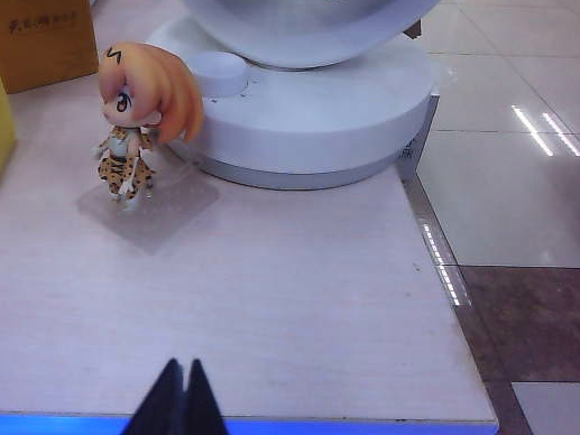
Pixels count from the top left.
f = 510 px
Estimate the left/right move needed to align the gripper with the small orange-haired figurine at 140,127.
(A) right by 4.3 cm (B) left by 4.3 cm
B
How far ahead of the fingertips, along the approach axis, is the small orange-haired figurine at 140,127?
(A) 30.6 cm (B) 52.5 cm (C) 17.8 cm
C
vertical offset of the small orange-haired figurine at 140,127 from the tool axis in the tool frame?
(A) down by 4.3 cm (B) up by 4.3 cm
A
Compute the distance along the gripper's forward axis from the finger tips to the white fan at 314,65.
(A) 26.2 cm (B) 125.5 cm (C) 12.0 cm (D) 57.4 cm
A
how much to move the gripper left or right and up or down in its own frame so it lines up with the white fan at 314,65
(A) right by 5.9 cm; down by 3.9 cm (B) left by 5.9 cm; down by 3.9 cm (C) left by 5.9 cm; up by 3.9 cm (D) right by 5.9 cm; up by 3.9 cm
A
